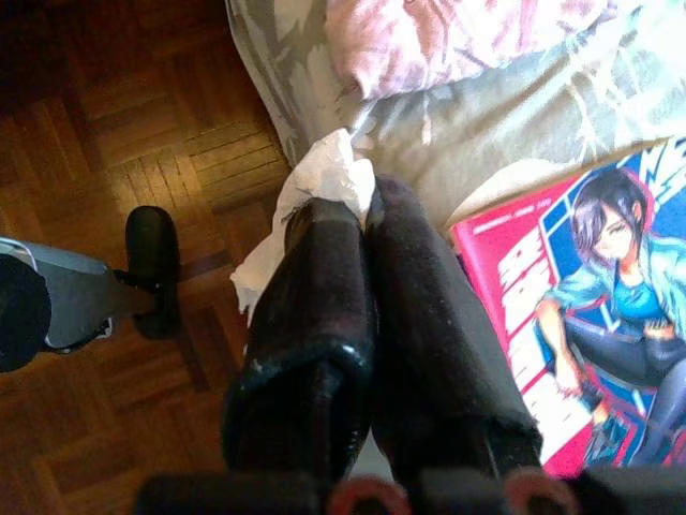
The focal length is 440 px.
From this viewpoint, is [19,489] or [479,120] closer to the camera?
[479,120]

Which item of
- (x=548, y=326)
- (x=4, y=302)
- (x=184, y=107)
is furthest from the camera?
(x=184, y=107)

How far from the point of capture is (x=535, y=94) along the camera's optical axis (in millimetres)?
250

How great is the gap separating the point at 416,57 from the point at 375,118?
0.159 feet

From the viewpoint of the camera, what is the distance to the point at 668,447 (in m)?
0.251

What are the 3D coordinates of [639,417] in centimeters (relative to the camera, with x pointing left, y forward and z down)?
(-17.8, 25.1, 9.6)

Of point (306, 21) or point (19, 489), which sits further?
point (19, 489)

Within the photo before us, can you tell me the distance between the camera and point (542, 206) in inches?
9.45

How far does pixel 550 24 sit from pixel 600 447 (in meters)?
0.243

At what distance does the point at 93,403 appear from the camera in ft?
2.307

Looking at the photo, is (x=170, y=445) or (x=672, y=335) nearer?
(x=672, y=335)

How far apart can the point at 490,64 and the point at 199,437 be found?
0.706m

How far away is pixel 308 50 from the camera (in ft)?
0.867

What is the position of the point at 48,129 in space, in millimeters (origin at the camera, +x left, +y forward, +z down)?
(450, 658, -194)

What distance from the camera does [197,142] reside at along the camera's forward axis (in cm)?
66.7

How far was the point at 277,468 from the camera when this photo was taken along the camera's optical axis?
60mm

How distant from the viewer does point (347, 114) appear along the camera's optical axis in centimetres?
26.0

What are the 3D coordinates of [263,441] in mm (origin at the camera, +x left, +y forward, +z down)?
(12, 65, 28)

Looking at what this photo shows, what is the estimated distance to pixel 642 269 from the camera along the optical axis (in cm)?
24.5

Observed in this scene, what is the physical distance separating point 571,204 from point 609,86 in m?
0.078

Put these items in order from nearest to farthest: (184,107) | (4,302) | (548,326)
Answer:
(548,326) → (4,302) → (184,107)

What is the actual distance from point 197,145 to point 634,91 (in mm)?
581

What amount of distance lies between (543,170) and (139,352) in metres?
0.671
